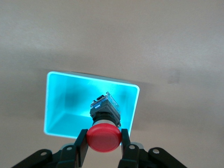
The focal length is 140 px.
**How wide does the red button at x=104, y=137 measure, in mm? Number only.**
37

